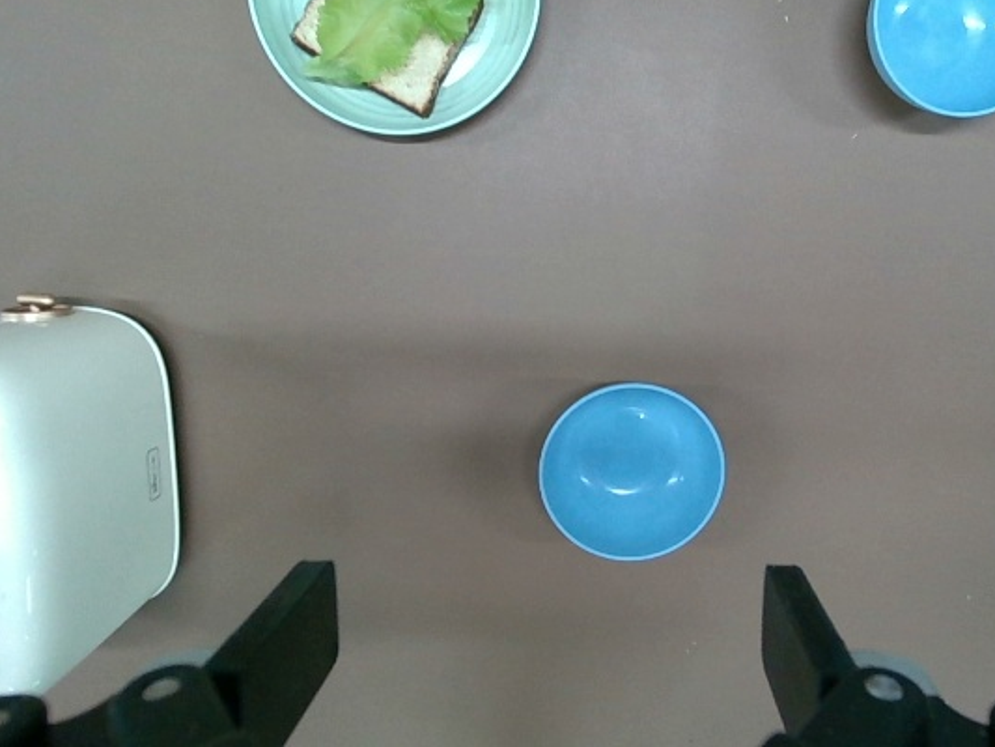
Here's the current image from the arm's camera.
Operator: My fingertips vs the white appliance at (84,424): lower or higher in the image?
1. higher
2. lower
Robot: 2
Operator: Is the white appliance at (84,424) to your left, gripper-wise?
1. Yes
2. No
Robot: 1
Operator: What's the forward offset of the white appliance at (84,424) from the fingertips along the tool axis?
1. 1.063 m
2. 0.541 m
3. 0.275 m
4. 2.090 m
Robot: 3
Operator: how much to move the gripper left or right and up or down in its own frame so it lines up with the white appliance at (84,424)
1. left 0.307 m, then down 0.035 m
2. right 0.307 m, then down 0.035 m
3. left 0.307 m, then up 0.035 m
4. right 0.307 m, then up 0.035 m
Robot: 1
